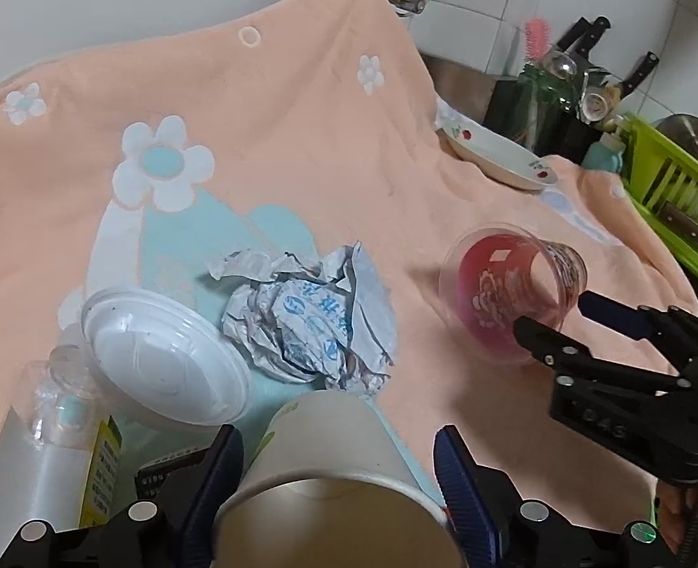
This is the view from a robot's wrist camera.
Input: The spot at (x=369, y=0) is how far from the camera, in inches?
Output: 14.9
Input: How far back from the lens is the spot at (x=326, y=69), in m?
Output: 0.387
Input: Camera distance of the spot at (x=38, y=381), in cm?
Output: 17.3
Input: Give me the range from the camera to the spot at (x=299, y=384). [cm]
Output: 21.0
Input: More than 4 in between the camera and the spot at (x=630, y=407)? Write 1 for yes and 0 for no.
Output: 1
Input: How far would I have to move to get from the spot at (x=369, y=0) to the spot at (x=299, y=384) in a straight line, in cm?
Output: 42.7
